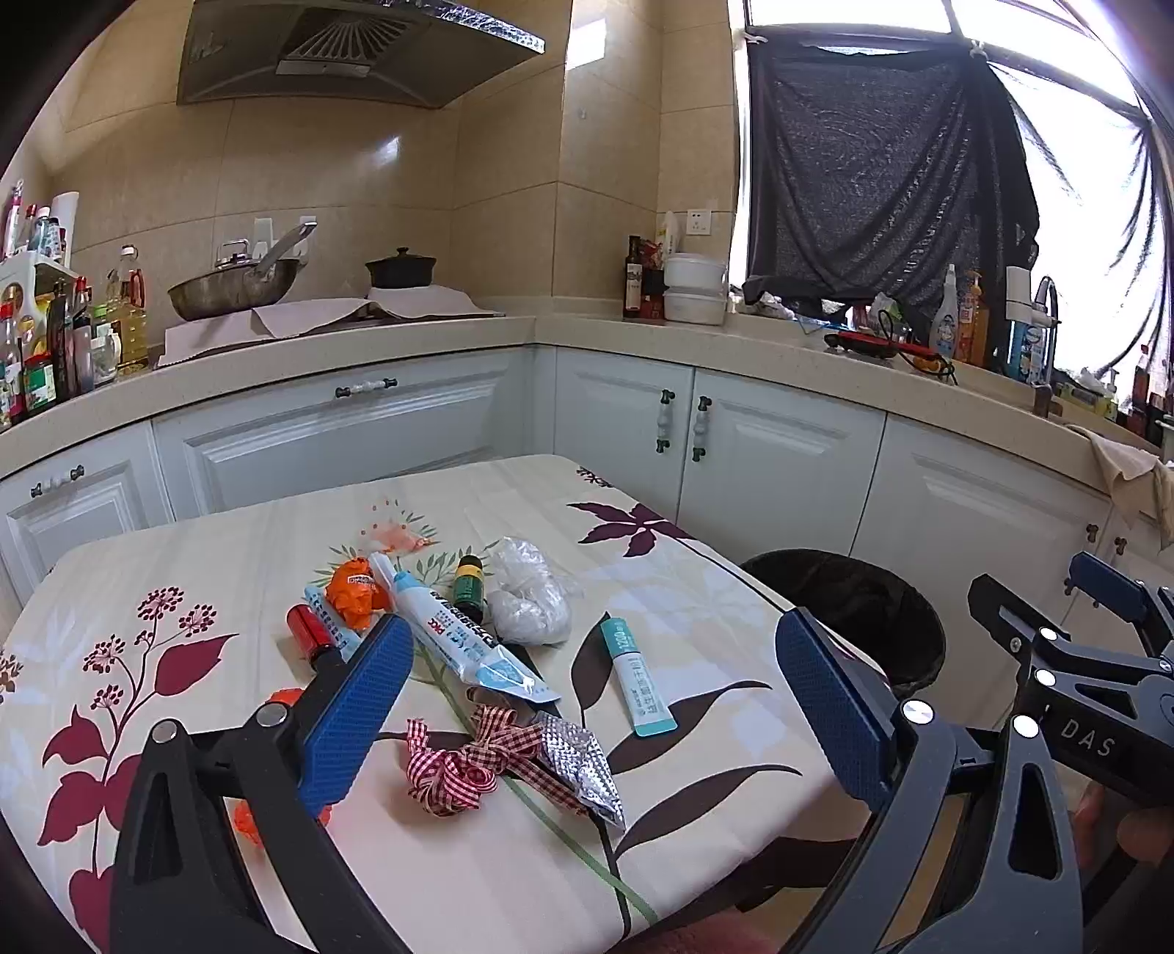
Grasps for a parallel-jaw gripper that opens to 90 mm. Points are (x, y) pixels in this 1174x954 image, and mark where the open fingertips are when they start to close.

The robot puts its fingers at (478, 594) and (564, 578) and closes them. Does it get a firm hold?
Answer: Yes

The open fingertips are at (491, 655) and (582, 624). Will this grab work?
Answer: No

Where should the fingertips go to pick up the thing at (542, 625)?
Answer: [[493, 575], [543, 648]]

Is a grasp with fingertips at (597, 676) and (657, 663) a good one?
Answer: Yes

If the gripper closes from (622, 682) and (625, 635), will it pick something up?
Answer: No

